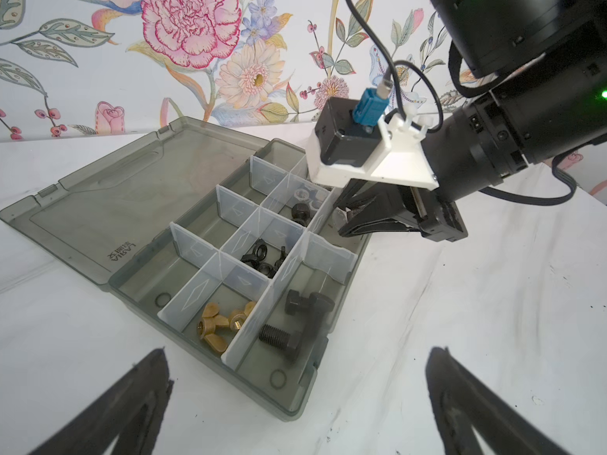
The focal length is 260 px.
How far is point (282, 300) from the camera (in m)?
0.29
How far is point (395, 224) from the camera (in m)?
0.25
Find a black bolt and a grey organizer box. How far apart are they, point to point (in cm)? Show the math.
Black bolt: at (275, 337), depth ≈ 25.1 cm
Grey organizer box: at (155, 218), depth ≈ 34.4 cm
Gap across the image ≈ 19.5 cm
Depth gap = 34.4 − 25.1 = 9.3 cm
Distance = √(gap across the image² + depth gap²) = √(19.5² + 9.3²) = 21.6 cm
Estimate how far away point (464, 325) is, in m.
0.30
